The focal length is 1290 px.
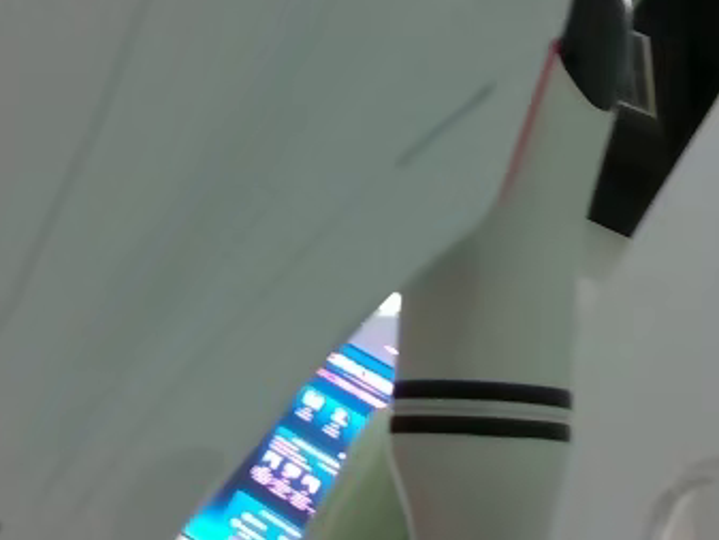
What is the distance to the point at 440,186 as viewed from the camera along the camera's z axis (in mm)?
358

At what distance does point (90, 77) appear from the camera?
0.206m

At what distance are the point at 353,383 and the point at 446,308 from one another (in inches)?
151.96

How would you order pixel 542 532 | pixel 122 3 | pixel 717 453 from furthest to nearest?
pixel 717 453 > pixel 542 532 > pixel 122 3

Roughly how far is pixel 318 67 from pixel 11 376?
0.087 meters

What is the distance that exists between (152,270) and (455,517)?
0.704 feet

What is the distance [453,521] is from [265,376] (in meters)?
0.139

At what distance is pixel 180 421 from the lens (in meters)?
0.294

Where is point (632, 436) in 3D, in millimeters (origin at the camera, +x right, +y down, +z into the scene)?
(167, 102, 788)

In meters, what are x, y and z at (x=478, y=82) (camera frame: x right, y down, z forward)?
(0.031, -0.049, 0.339)

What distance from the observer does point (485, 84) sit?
1.132 ft

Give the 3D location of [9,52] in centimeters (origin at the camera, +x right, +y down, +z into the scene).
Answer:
(-5.1, -3.2, 19.0)

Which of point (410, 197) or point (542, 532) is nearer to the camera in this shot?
point (410, 197)

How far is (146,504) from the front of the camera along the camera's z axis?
0.302 meters

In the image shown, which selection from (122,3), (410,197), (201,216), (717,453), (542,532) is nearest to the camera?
(122,3)

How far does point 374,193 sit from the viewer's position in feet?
1.054

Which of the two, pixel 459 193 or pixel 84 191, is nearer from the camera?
pixel 84 191

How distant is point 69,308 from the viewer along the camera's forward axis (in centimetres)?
23.4

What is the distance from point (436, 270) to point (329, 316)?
110 mm

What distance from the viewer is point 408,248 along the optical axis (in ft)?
1.190

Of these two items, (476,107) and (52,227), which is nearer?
(52,227)

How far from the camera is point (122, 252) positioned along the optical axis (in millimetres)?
239

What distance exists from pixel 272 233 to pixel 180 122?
0.057 m
